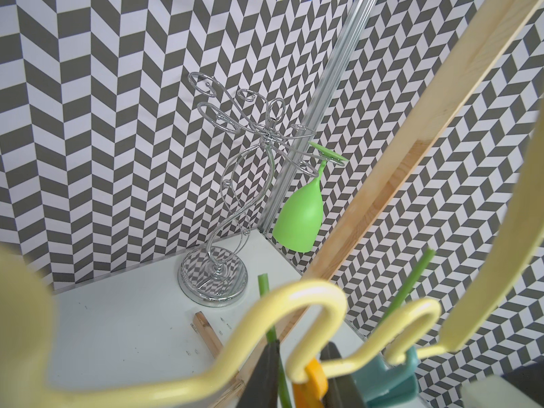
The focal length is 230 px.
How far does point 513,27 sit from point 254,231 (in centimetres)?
61.8

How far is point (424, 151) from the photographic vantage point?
146 mm

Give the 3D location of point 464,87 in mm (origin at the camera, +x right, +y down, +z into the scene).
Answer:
(114, -64, 131)

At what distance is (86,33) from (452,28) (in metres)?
0.53

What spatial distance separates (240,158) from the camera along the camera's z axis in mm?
493

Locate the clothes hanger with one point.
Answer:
(508,248)

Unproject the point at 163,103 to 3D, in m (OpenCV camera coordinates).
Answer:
(-0.149, -0.129, 0.338)

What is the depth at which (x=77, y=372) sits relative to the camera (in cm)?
31.2

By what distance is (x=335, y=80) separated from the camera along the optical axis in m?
0.52

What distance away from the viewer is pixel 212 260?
0.50 metres

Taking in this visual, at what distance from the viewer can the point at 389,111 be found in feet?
1.54

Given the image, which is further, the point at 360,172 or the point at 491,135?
the point at 360,172

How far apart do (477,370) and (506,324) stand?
12.6 cm

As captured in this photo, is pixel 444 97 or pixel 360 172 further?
pixel 360 172

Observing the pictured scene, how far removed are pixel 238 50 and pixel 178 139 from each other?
0.16m

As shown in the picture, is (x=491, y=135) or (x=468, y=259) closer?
(x=491, y=135)

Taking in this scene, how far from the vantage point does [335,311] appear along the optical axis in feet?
0.20

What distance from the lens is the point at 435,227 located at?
0.45m
